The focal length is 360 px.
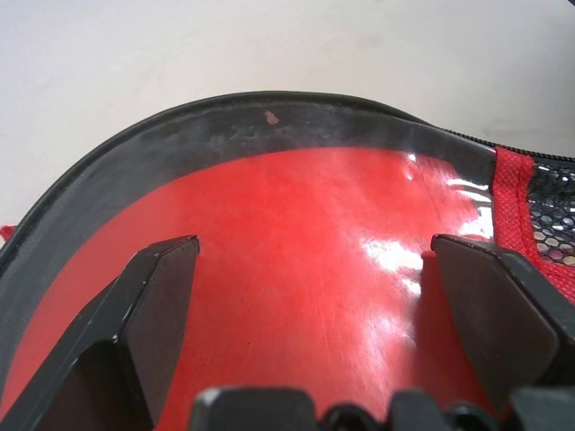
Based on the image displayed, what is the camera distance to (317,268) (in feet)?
0.359

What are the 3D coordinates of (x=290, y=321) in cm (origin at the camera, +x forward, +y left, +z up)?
(10.0, -0.1, -2.9)

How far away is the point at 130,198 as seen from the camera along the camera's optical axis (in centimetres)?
12.7

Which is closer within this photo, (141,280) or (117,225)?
(141,280)

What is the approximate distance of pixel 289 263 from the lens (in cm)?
11.0

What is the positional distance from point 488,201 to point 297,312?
0.076 metres

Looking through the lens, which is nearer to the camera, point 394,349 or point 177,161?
point 394,349

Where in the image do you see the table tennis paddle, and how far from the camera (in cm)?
(305,268), 10.9 cm

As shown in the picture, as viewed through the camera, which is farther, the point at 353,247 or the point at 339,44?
the point at 339,44

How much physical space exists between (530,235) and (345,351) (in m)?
0.069

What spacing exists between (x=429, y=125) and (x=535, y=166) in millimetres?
40

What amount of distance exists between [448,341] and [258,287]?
0.177 ft

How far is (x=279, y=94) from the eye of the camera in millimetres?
150

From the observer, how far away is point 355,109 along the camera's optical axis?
5.75 inches

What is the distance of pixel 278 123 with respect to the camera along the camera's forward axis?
145mm

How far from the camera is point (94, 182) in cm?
12.7

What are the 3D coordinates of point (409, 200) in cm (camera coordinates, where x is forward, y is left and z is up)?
(12.4, -4.2, 0.6)

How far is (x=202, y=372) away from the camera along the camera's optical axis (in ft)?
0.305
